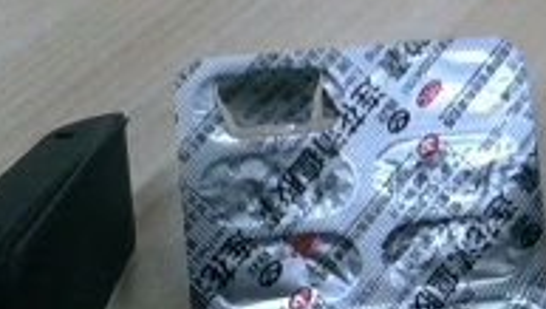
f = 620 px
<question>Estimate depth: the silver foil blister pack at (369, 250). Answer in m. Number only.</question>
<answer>0.094</answer>
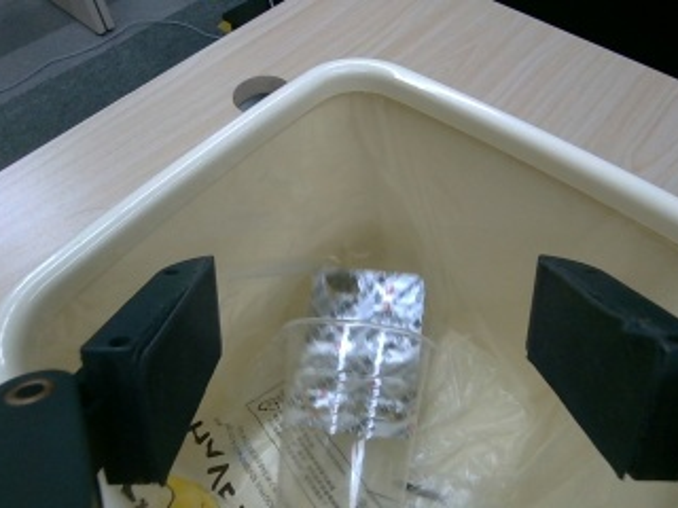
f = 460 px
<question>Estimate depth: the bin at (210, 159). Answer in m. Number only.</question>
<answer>0.140</answer>
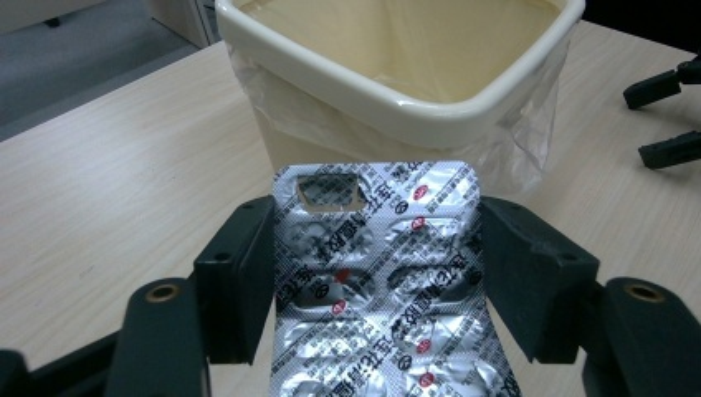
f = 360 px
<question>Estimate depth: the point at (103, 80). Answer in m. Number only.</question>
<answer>1.577</answer>
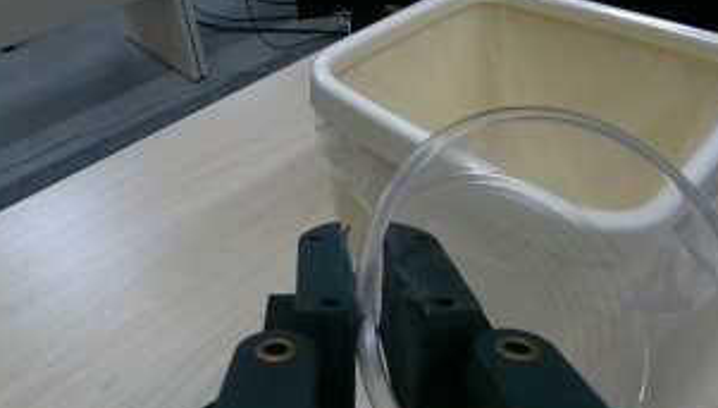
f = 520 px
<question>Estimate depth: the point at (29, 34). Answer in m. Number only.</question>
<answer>1.398</answer>
